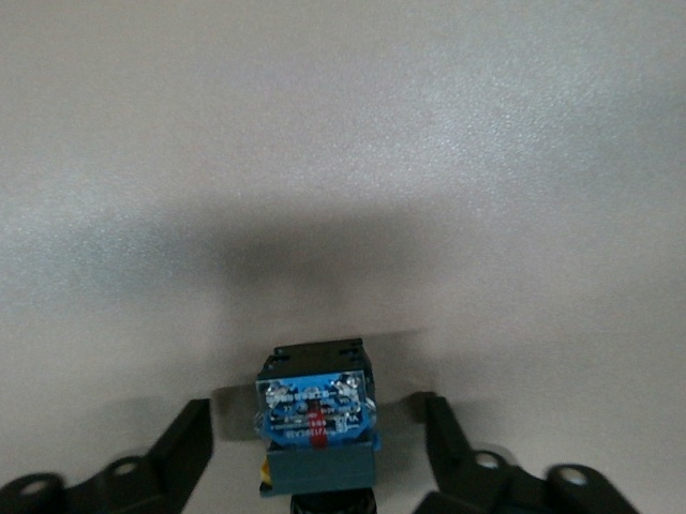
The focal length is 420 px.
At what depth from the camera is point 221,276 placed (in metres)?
0.148

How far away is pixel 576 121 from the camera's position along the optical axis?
134 millimetres

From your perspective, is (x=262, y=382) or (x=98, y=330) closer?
(x=262, y=382)

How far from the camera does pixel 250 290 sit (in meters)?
0.149

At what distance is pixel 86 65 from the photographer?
14.0cm

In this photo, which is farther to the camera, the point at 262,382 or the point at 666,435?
the point at 666,435

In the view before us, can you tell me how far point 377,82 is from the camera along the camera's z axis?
136mm

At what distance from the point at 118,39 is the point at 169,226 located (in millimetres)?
64

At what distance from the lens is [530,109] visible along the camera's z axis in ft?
0.441

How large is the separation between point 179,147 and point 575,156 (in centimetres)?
13.3

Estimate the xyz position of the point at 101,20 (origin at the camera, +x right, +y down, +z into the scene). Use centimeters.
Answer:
(-8.1, -8.0, 13.7)

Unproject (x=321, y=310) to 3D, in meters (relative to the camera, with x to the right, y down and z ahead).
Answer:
(-0.009, 0.018, 0.148)

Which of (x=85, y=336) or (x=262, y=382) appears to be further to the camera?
(x=85, y=336)

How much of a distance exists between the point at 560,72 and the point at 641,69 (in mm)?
25

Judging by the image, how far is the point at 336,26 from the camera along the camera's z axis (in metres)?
0.134

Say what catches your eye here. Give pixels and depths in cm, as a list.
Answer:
- button (316,422): 12.6 cm

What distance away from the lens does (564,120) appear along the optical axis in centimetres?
13.4
